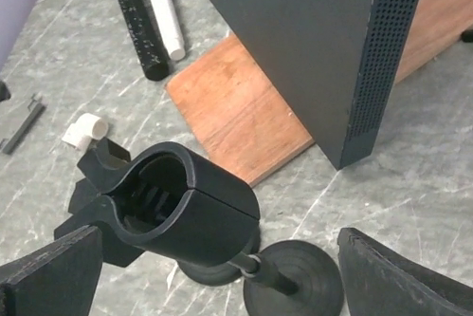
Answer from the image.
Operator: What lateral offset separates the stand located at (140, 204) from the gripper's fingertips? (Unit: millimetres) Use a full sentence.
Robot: The sideways correction needed to align the end effector with the stand located at (140, 204) is 38 mm left.
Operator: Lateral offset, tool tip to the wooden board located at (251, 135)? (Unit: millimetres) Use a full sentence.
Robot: The lateral shift required before the jaws line up with the wooden board located at (251, 135) is 28 mm right.
